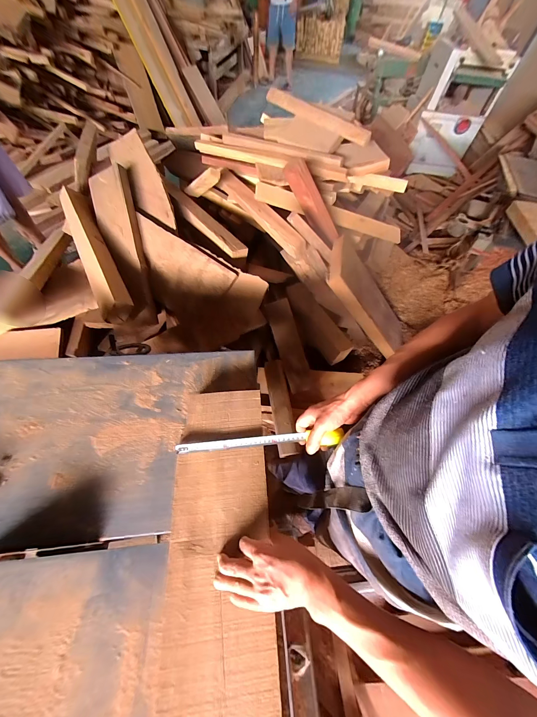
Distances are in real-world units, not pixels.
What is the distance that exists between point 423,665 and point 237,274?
107.9 cm

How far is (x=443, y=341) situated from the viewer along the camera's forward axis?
40.5cm

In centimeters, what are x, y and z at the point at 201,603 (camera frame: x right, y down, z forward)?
(-10.7, 38.8, 41.8)

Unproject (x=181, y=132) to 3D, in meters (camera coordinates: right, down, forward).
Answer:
(-0.569, -1.474, 1.714)

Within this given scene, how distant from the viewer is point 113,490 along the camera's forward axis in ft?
1.722

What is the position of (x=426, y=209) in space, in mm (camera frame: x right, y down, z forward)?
(1297, -1225, 2160)

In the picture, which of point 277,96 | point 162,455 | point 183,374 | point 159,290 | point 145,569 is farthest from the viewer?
point 277,96

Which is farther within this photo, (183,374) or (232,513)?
(183,374)

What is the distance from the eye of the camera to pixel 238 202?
139.7 cm

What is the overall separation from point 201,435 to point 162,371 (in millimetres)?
215

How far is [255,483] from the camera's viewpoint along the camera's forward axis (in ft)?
1.673

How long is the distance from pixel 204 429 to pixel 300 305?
0.897 m

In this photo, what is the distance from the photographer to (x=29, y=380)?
2.066 feet

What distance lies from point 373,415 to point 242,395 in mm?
319

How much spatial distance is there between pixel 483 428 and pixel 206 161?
1.824 meters

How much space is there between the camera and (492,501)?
7.80 inches

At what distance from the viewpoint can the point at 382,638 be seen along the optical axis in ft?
0.976

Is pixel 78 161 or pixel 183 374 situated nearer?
pixel 183 374

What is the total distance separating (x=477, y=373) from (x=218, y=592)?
1.619 ft

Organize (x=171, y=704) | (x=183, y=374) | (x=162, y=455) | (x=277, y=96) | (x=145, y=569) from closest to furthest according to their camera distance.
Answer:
1. (x=171, y=704)
2. (x=145, y=569)
3. (x=162, y=455)
4. (x=183, y=374)
5. (x=277, y=96)

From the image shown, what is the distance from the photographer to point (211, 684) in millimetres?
371

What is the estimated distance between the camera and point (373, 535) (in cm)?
34.0

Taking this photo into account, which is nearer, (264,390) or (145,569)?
(145,569)
